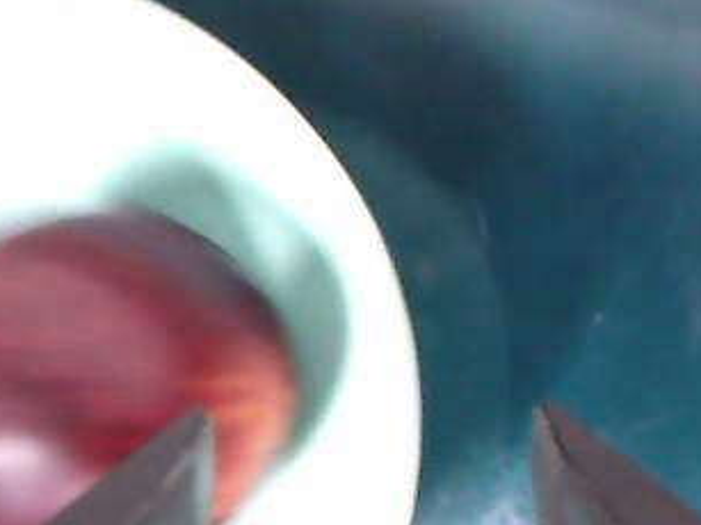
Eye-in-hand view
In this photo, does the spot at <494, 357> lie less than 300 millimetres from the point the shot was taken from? yes
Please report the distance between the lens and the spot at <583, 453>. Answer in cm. 10.8
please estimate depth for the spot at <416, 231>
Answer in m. 0.189
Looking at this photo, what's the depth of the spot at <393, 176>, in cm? 18.9
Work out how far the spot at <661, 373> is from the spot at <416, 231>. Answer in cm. 4.9
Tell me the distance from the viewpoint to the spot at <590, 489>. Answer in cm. 9.9
